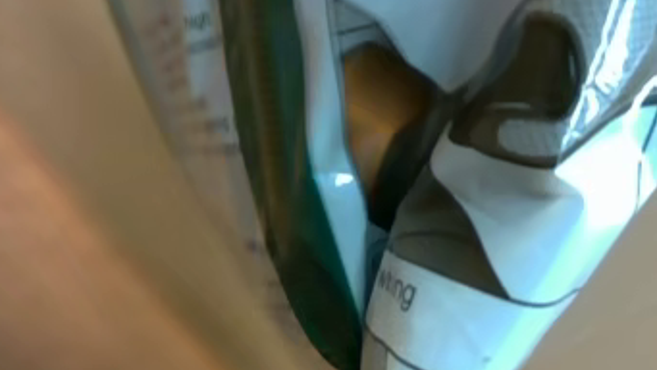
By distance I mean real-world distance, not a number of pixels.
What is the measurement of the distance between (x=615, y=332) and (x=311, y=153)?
0.222 m

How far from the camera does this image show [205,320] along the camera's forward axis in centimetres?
27.2

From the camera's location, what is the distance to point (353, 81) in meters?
0.071

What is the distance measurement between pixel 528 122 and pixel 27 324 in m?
0.183

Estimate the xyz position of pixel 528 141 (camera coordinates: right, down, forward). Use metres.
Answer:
(0.020, -0.004, 0.060)

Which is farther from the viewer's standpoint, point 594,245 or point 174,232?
point 174,232

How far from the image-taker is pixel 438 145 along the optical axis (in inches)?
2.63

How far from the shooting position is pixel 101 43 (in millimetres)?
231

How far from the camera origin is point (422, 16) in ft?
0.222

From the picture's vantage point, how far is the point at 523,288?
0.061 m

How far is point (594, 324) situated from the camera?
24.6 centimetres

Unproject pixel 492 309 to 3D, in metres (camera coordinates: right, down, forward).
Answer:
(0.017, 0.012, 0.062)

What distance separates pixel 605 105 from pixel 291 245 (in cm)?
3.8

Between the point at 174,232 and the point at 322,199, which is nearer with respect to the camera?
the point at 322,199

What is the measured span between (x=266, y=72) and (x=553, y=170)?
3.4 cm

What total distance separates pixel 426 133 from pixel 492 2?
0.052 ft

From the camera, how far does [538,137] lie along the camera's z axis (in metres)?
0.059

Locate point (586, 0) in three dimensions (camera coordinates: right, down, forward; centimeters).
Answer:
(2.5, -1.8, 5.8)

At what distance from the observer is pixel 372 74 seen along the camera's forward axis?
0.070 meters

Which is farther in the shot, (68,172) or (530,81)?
(68,172)

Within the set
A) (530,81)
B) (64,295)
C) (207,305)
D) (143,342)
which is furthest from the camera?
(207,305)

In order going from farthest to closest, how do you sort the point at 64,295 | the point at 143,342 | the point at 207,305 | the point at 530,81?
1. the point at 207,305
2. the point at 143,342
3. the point at 64,295
4. the point at 530,81
